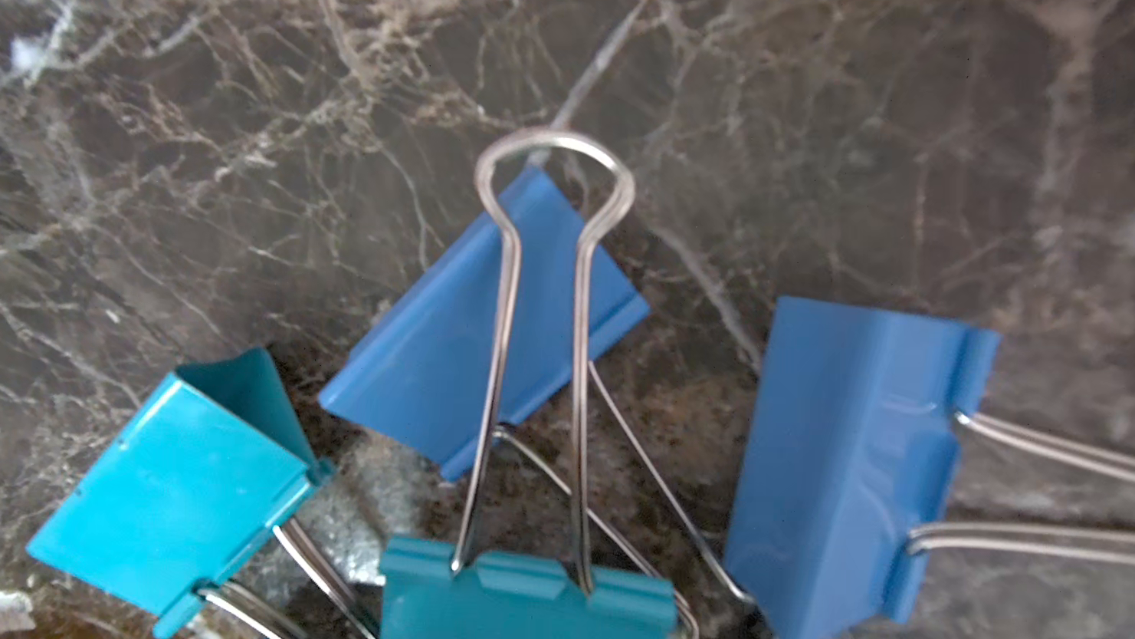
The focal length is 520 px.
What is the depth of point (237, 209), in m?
0.108
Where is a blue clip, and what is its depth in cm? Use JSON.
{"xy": [851, 458], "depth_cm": 7.5}
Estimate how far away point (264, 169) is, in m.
0.106
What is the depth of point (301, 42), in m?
0.100
